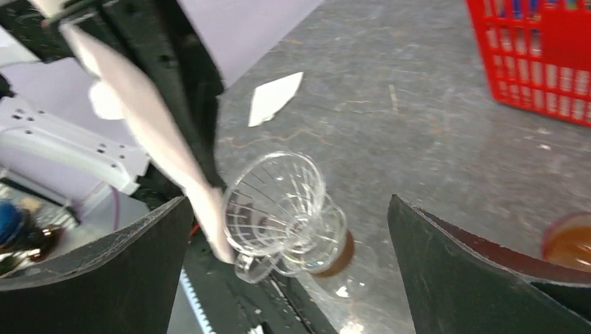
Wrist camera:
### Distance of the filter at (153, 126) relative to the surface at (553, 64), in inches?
16.1

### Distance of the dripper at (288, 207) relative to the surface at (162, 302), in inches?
10.3

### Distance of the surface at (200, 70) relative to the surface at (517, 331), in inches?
9.3

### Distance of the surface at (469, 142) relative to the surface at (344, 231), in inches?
10.0

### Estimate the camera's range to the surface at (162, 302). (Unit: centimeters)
11.6

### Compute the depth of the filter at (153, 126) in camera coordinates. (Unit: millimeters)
191

